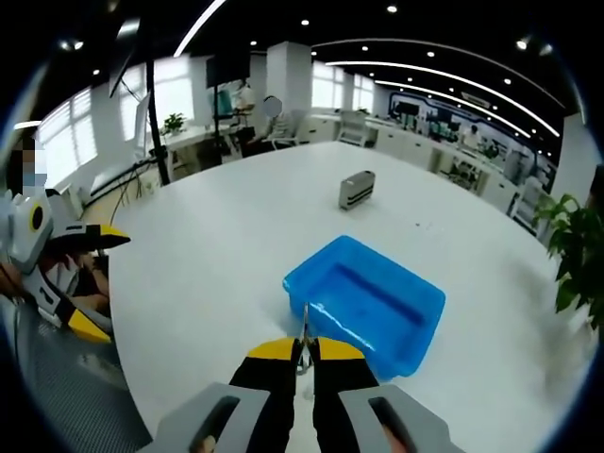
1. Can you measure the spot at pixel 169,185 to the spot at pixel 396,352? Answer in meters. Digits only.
0.748
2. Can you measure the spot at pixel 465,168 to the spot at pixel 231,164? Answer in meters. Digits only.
4.309
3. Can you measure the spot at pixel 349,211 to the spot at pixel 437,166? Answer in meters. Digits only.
2.899
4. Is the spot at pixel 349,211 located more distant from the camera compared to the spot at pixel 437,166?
no
